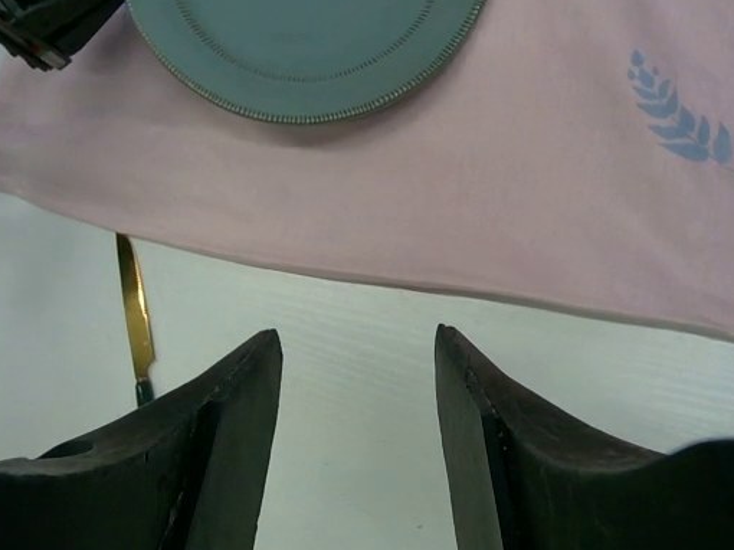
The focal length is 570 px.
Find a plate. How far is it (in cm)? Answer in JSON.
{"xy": [290, 17], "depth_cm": 33.6}
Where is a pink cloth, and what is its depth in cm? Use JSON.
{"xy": [612, 157], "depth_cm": 29.1}
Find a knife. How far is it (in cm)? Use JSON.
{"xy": [130, 268], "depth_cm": 40.0}
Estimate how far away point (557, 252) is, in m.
0.30
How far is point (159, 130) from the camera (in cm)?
39.7
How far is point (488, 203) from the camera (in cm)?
31.2
